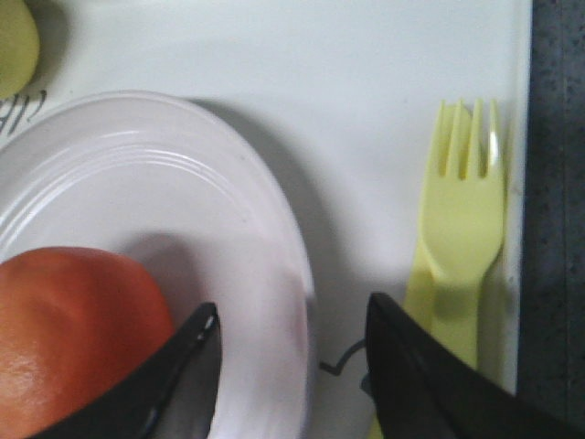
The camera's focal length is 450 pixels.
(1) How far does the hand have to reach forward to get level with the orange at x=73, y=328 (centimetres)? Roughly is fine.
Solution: ~1 centimetre
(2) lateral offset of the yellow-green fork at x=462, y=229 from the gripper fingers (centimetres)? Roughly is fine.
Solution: 5 centimetres to the right
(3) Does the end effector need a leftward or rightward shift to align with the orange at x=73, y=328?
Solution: left
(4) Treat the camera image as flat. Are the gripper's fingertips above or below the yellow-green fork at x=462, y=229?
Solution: below
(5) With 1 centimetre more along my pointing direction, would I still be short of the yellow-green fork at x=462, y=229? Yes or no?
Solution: yes
